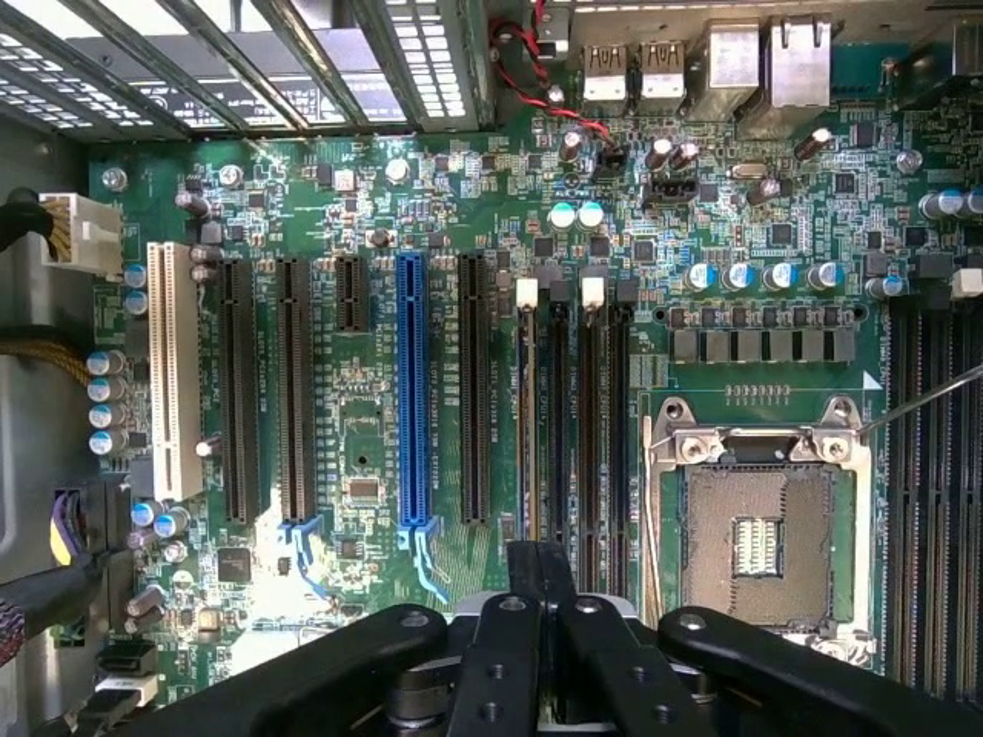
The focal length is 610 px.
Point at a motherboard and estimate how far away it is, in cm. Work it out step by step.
Position in the image: (415, 353)
Edges: (99, 412), (895, 378)
Span in the image = √((895 − 99)² + (412 − 378)²) = 797 px
Real span ≈ 27.0 cm
Depth = focal length × real span ÷ span in the image = 610 × 27.0 ÷ 797 = 20.7 cm
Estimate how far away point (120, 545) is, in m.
0.206
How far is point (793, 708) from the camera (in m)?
0.087
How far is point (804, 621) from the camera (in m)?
0.204
